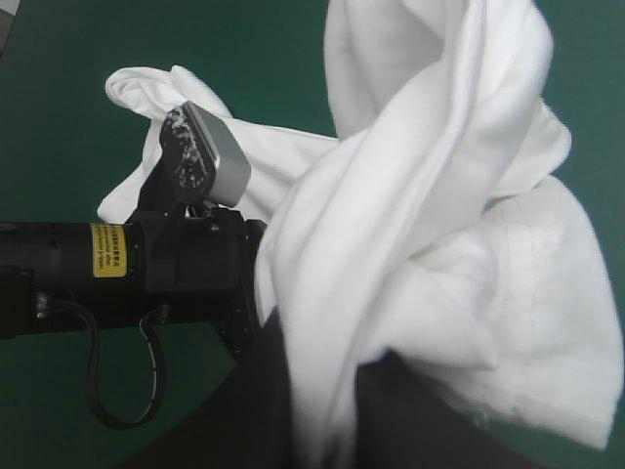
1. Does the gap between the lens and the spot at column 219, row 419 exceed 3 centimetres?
Yes.
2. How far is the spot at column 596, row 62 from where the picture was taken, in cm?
Around 30.2 centimetres.
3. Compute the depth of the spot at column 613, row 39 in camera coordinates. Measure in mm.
Around 300 millimetres.
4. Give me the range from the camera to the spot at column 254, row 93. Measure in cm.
Around 43.3 centimetres.
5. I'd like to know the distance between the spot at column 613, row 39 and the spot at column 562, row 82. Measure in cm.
Around 3.7 centimetres.
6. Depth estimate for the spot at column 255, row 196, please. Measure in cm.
Around 38.1 centimetres.
